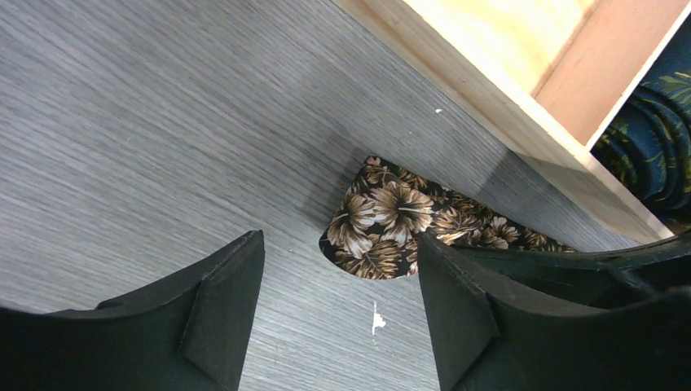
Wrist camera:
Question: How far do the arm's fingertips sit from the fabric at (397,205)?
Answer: 3.1cm.

